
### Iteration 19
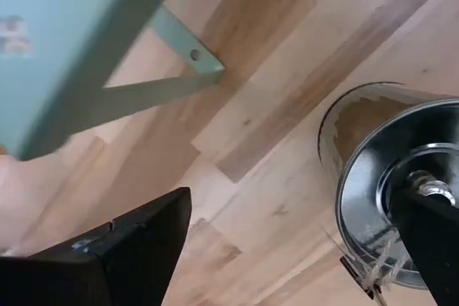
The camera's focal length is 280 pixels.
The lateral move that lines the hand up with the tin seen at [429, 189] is 0.047m to the right.

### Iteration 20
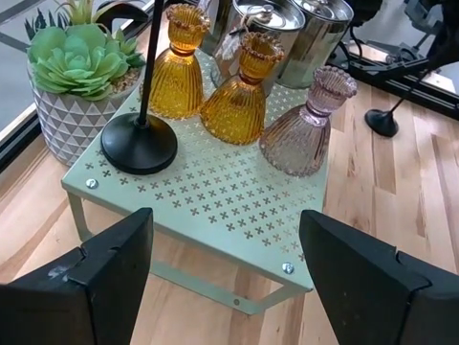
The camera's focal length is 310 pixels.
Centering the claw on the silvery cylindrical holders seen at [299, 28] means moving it 0.085m to the right and 0.087m up.
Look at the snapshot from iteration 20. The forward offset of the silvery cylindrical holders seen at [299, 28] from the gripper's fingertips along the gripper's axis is 0.234m.
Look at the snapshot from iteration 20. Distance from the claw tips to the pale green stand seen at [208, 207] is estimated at 0.156m.
